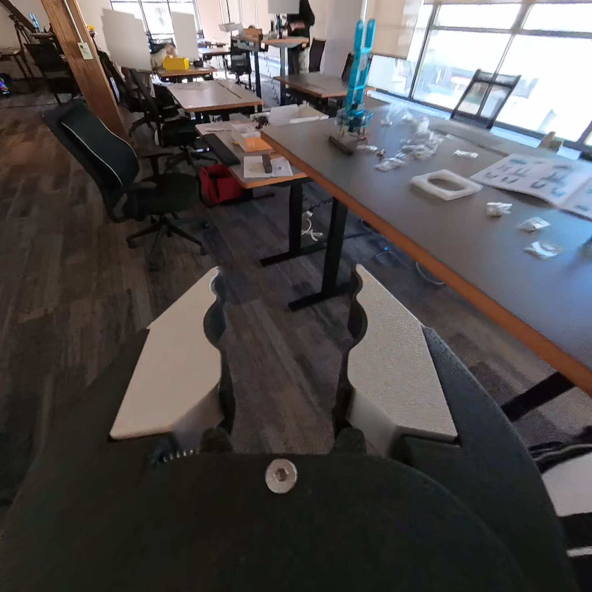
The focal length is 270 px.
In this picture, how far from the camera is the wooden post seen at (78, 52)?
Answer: 2.56m
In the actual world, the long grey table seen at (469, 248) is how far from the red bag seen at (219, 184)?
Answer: 2.49m
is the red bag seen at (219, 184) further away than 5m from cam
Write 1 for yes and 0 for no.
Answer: 0
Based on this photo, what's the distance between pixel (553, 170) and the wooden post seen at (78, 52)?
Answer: 4.00m
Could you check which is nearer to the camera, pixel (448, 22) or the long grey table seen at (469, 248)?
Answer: the long grey table seen at (469, 248)
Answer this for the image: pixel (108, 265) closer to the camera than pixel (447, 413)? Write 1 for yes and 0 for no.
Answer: 0
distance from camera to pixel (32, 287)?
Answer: 1.87m
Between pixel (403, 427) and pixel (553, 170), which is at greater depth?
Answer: pixel (553, 170)
